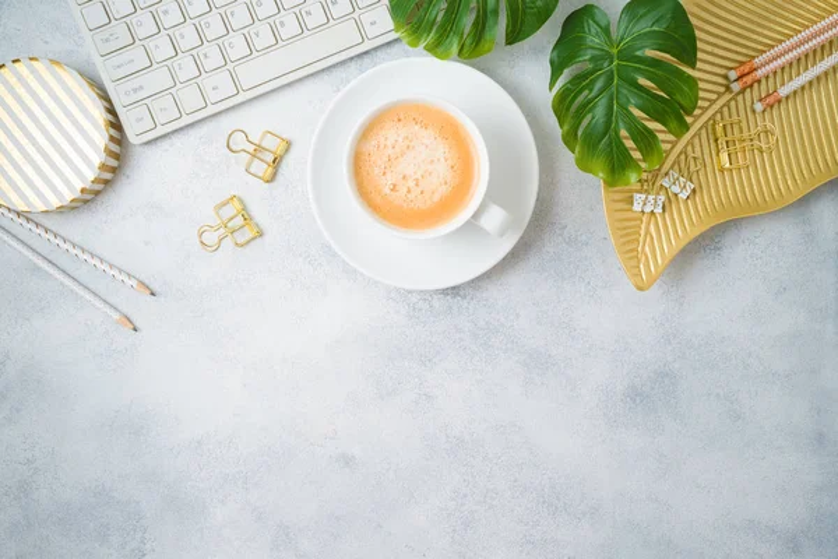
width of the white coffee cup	85 mm.
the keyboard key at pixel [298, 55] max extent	88 mm.
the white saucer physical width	155 mm.
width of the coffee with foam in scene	82 mm.
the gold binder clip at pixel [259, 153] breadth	33 mm.
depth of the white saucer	673 mm.
